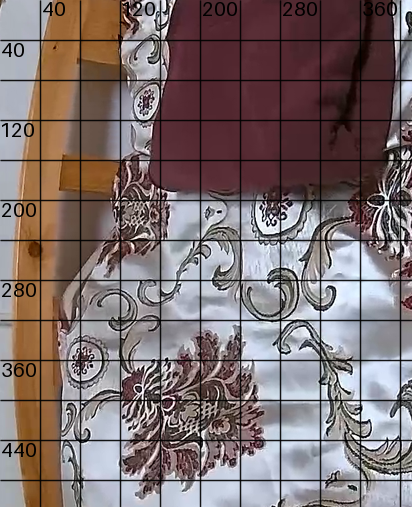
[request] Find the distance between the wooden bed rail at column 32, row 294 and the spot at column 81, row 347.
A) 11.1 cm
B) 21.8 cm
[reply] A) 11.1 cm
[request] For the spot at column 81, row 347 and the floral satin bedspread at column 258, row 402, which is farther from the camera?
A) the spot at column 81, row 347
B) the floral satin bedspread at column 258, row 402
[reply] A) the spot at column 81, row 347
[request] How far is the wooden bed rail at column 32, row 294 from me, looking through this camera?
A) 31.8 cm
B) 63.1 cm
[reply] B) 63.1 cm
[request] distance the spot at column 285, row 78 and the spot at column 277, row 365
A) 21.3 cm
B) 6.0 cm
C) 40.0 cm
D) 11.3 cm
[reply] A) 21.3 cm
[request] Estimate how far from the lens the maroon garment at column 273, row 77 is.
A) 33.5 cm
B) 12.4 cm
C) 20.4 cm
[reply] A) 33.5 cm
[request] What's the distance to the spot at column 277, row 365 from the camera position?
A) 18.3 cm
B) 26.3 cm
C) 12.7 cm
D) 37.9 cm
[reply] D) 37.9 cm
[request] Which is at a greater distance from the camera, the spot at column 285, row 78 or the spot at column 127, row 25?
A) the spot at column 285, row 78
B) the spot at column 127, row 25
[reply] B) the spot at column 127, row 25
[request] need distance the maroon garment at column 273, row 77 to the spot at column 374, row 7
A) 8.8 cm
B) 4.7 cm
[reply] A) 8.8 cm
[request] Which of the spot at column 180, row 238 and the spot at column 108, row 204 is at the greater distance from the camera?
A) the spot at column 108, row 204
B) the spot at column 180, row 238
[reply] A) the spot at column 108, row 204
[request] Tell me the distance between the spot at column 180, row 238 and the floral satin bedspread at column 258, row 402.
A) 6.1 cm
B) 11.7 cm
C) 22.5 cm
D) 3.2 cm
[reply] C) 22.5 cm
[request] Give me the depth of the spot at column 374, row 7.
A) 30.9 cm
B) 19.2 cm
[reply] A) 30.9 cm
